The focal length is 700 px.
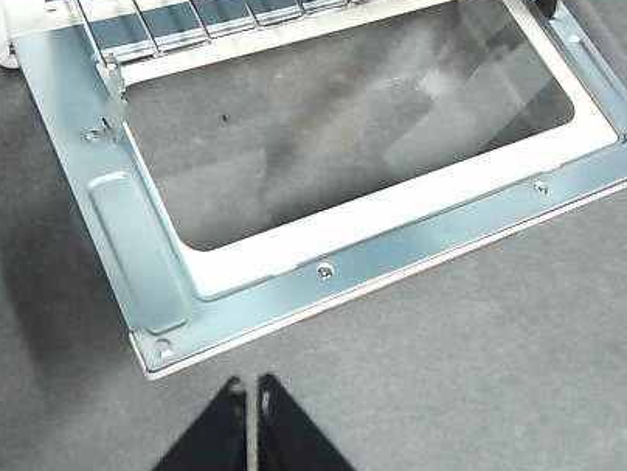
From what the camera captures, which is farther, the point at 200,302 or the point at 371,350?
the point at 371,350

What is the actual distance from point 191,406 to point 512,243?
192 mm

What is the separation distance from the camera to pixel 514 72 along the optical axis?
0.436m

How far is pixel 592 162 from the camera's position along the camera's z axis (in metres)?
0.371

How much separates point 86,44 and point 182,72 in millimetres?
67

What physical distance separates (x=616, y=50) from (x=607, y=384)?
0.223m

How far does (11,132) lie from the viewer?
0.330 metres

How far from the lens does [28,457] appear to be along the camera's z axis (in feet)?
0.906

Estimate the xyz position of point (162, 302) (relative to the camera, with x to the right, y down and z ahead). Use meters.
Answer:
(-0.059, 0.026, 0.271)

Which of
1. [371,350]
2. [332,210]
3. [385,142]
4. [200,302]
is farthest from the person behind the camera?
[385,142]

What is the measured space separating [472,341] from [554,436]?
0.185ft

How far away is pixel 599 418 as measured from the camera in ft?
1.171

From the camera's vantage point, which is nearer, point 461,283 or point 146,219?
point 146,219

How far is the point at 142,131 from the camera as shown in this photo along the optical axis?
13.80 inches

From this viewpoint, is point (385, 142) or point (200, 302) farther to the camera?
point (385, 142)

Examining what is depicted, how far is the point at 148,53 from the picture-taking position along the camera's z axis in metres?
0.322

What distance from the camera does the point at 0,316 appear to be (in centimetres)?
29.4

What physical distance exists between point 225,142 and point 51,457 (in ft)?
0.564

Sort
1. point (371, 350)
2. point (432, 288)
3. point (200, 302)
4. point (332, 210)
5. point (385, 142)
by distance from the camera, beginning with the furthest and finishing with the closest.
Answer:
1. point (385, 142)
2. point (432, 288)
3. point (371, 350)
4. point (332, 210)
5. point (200, 302)

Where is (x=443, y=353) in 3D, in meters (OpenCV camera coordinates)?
(0.062, 0.057, 0.348)

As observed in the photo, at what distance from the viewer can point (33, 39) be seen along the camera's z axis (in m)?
0.304

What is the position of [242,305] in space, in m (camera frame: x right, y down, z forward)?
(-0.028, 0.028, 0.283)

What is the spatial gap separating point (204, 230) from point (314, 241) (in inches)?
2.44
